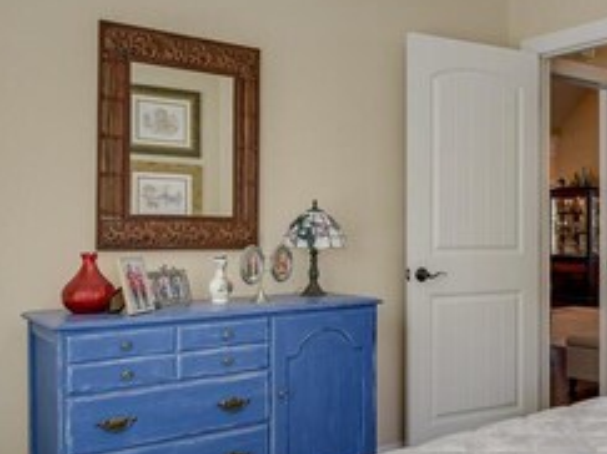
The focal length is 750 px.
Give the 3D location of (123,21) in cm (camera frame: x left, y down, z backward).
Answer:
(64, -77, -300)

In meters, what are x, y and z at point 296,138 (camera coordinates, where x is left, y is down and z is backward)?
(0.01, -0.39, -3.37)

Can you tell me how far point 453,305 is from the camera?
361 cm

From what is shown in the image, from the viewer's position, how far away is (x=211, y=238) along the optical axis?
3.14 m

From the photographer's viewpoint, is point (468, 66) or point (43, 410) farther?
point (468, 66)

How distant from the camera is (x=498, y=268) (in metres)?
3.70

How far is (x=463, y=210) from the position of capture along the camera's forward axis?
11.9 ft

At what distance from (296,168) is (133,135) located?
2.30 ft

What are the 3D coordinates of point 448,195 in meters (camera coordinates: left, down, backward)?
(-0.72, -0.15, -3.59)

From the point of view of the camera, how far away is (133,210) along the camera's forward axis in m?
3.00

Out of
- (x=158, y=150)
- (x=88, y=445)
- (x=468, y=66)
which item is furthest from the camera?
(x=468, y=66)

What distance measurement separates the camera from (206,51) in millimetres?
3128

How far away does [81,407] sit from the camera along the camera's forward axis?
8.07ft

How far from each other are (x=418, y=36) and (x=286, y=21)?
25.3 inches

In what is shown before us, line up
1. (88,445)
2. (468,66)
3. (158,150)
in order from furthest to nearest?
(468,66)
(158,150)
(88,445)

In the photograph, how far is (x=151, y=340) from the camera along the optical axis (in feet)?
8.41

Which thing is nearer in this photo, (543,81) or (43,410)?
(43,410)

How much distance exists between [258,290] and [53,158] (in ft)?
2.88

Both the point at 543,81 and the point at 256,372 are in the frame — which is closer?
the point at 256,372

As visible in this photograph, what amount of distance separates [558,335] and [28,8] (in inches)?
144

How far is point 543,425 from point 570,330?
142 inches

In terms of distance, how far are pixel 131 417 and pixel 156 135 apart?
1080 millimetres

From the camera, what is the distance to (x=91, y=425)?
2.47 meters
